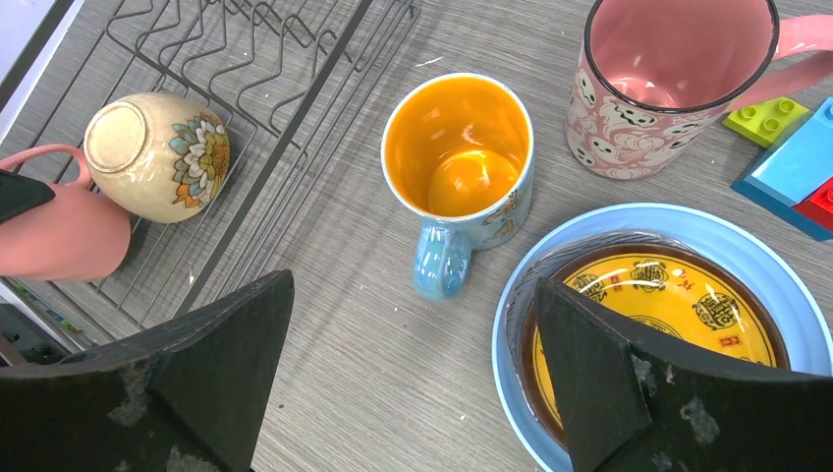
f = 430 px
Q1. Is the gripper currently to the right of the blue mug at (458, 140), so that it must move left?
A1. No

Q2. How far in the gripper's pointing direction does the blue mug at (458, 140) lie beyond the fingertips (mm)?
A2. 172 millimeters in the pointing direction.

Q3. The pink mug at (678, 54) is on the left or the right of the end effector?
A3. Right, no doubt.

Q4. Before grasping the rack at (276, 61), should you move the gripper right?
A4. No

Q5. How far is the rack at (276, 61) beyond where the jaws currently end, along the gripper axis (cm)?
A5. 31.0 centimeters or so.

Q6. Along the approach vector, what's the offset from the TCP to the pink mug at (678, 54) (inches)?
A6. 6.7 inches or so.

